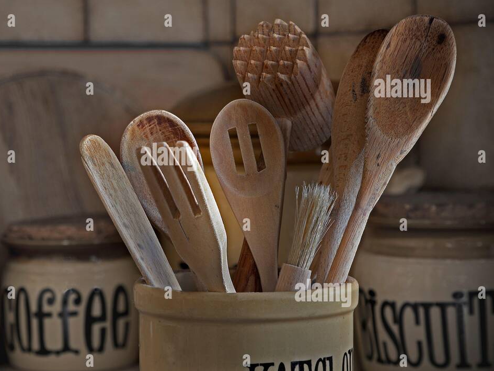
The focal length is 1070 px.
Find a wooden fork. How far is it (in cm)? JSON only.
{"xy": [189, 212], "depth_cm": 69.2}
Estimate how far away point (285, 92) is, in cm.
76.1
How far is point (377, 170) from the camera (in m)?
0.735
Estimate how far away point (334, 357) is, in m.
0.712
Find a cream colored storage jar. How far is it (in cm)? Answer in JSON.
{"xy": [244, 338], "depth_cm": 69.2}
